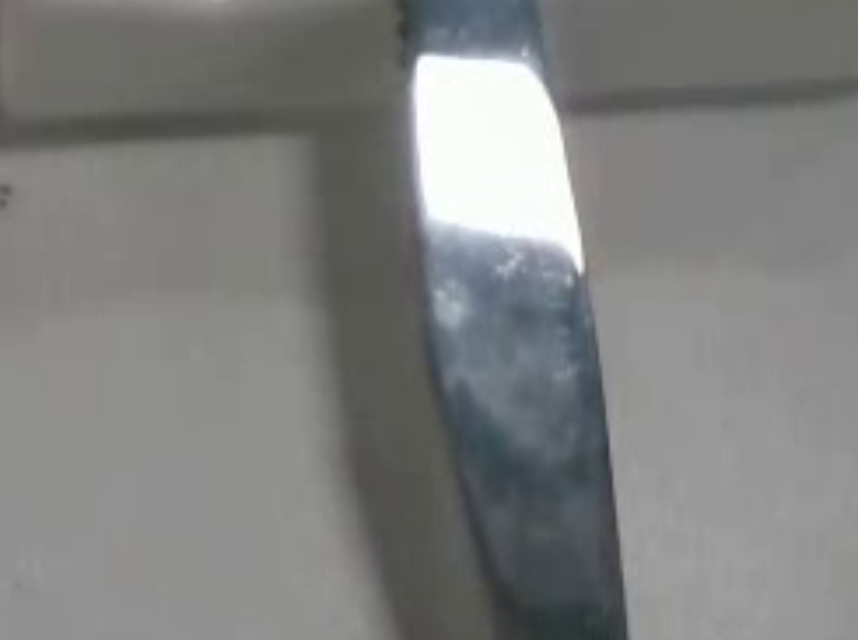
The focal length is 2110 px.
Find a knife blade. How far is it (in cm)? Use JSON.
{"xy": [499, 218], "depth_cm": 21.6}
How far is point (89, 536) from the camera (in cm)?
21.7
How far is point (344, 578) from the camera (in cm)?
21.9
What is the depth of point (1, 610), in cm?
21.3
